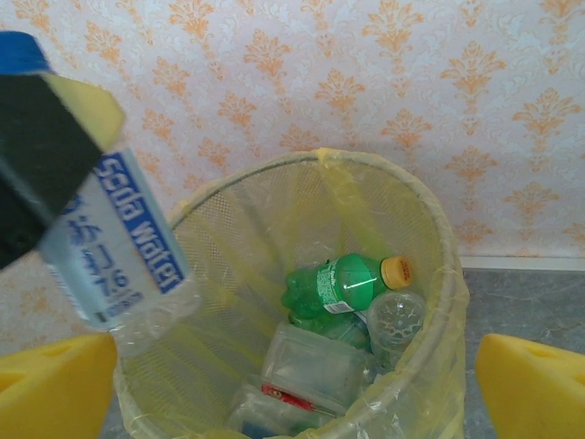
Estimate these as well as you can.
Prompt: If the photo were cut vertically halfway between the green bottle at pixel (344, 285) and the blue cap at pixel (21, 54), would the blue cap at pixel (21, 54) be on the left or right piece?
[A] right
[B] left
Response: B

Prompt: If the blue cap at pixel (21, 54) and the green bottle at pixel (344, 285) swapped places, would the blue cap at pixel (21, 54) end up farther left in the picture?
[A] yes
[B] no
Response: B

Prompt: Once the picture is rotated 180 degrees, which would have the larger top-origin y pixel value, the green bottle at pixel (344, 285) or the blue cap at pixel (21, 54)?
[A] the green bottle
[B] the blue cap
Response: B

